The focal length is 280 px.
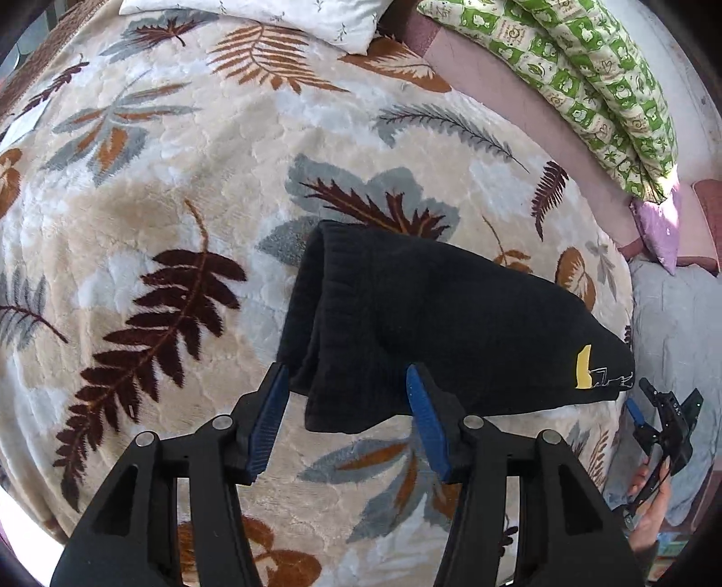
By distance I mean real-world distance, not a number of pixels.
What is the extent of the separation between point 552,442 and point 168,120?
0.297 meters

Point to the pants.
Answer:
(433, 325)

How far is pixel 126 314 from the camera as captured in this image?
12.7cm

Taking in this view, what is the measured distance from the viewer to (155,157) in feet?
0.485

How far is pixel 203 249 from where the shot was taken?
15.3 cm

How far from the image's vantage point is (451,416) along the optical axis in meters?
0.080

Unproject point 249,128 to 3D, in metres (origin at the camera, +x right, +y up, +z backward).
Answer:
(-0.078, 0.133, -0.182)

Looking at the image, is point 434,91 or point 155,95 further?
point 434,91

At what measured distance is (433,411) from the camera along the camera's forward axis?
8.4 cm

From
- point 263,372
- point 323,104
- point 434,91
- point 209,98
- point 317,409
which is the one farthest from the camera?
point 434,91

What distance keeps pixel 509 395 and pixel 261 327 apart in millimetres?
199

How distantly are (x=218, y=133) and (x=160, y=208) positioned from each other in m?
0.076

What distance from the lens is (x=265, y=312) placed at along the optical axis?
161 millimetres

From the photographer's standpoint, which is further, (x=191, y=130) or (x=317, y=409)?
(x=191, y=130)

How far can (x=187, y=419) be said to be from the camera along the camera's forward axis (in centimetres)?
13.1

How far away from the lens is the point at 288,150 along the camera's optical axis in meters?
0.191

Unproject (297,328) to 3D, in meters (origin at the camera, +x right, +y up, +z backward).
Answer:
(-0.028, -0.018, -0.155)

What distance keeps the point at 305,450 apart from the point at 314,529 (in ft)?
0.208
